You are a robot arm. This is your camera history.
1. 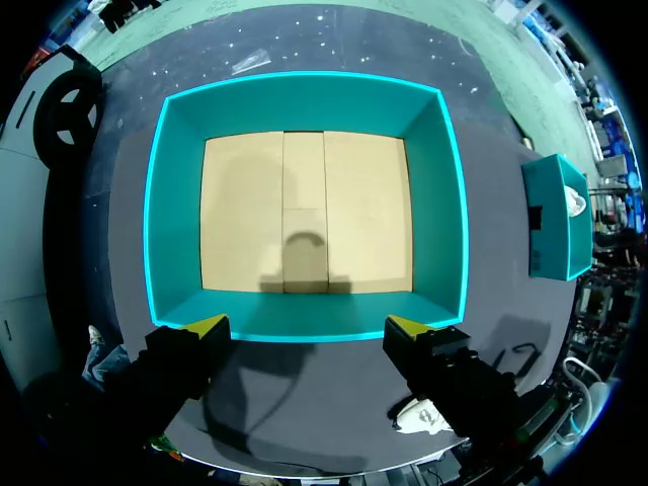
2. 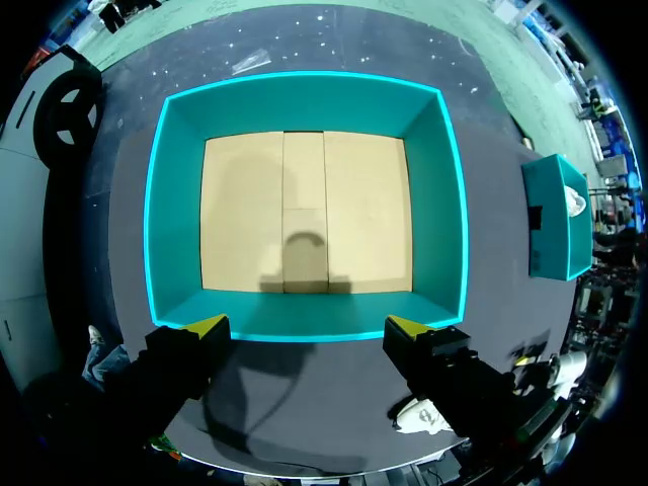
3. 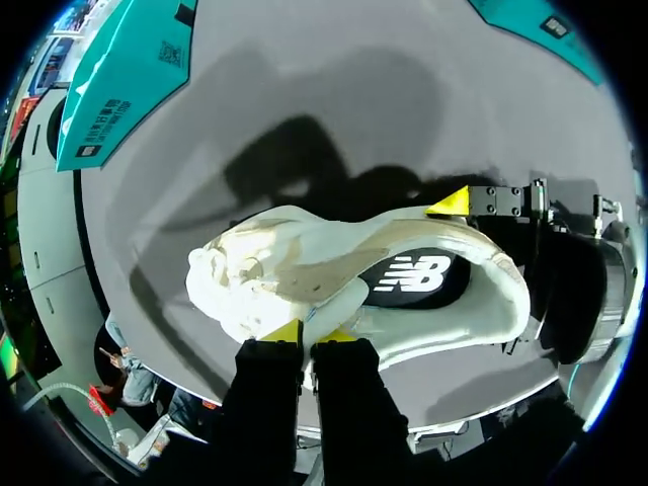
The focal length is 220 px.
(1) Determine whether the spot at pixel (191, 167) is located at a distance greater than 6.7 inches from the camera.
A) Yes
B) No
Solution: A
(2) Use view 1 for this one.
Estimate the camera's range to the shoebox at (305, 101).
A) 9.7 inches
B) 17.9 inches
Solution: A
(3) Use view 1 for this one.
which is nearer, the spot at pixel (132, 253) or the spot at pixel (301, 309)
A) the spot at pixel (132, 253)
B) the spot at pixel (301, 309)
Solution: B
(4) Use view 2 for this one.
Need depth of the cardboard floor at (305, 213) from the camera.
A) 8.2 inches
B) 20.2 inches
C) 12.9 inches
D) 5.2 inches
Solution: C
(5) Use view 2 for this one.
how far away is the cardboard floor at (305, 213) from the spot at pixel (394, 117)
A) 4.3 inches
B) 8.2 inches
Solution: B
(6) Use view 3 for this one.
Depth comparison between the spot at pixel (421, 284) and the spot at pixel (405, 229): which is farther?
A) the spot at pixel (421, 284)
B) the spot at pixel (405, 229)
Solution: A
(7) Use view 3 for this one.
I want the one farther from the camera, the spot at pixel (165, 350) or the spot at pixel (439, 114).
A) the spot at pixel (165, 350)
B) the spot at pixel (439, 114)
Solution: A
